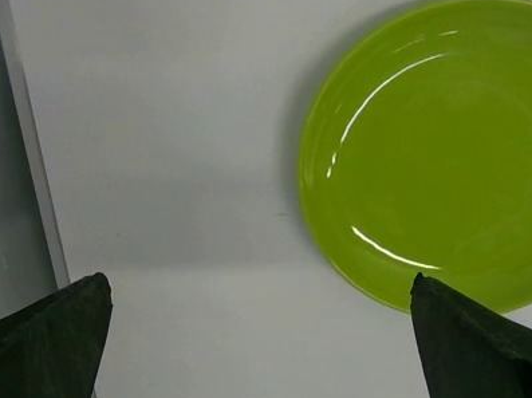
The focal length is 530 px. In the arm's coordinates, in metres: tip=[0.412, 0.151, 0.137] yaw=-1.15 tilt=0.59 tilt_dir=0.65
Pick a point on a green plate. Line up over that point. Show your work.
Green plate: pixel (471, 147)
Where the gripper would land: (300, 195)
Gap right in the image ≈ 0.079 m
Gap up in the image ≈ 0.023 m
Image right, in the arm's axes = (cos(yaw), sin(yaw)) = (cos(-1.15), sin(-1.15)) = (0.408, -0.913)
Image up, in the arm's axes = (-sin(yaw), cos(yaw)) = (0.913, 0.408)
Move = gap right × image right + gap up × image up = 0.079 × (0.408, -0.913) + 0.023 × (0.913, 0.408) = (0.053, -0.063) m
Target = tip + move = (0.412, 0.151) + (0.053, -0.063) = (0.465, 0.088) m
Length of the move = √(0.053² + (-0.063)²) = 0.082 m
Lined up already (within 0.02 m)? 0.082 ≥ 0.02, so no
